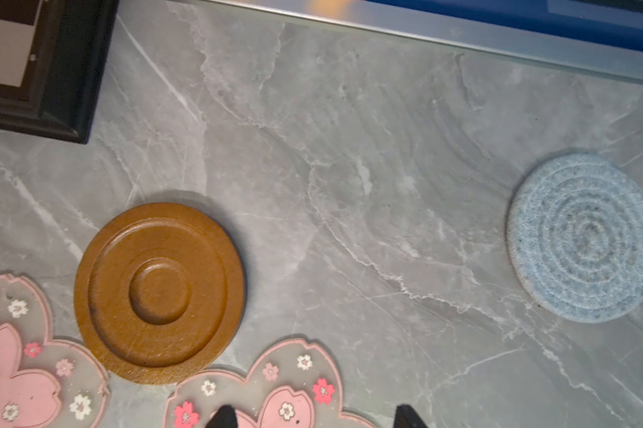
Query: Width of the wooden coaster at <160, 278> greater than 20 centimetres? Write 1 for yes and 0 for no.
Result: 0
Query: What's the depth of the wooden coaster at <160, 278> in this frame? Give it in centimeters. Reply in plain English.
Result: Looks like 20.2 centimetres.
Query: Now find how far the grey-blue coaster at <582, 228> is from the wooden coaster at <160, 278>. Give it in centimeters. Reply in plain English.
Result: Best guess: 28.9 centimetres.
